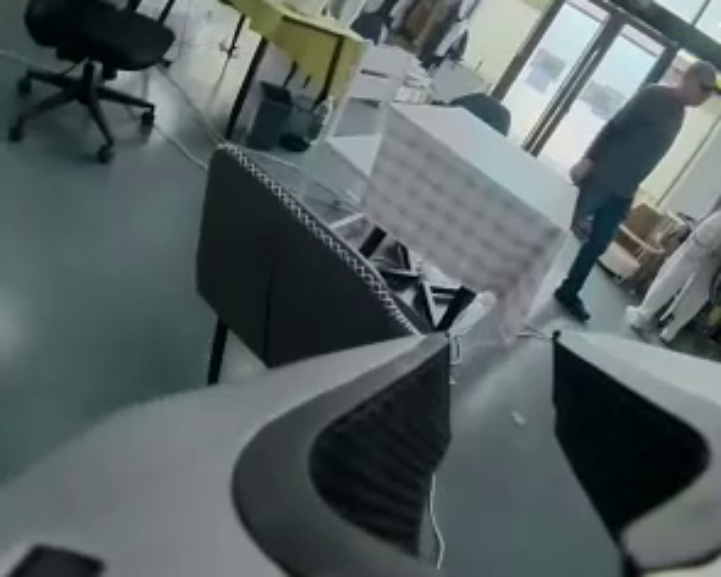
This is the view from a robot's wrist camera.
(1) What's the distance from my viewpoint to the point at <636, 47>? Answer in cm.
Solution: 266.8 cm
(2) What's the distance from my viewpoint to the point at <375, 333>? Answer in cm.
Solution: 42.4 cm
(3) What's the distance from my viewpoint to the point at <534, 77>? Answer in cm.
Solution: 352.9 cm
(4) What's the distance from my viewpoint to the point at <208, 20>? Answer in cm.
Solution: 287.8 cm
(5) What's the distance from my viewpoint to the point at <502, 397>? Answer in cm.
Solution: 146.2 cm
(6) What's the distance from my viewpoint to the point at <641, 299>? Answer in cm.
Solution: 272.2 cm
